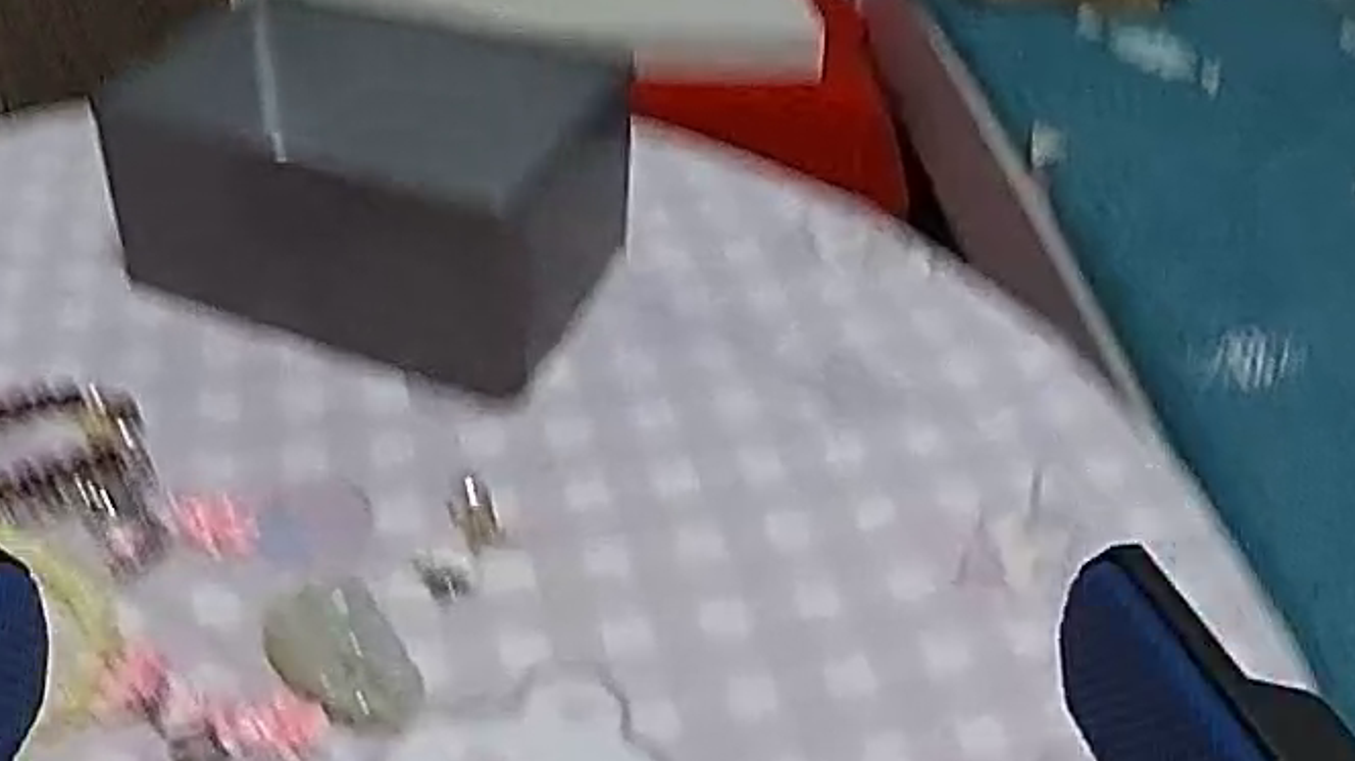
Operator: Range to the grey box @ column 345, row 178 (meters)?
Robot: 0.330 m
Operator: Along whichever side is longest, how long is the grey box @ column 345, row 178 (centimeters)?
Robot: 16.2 cm
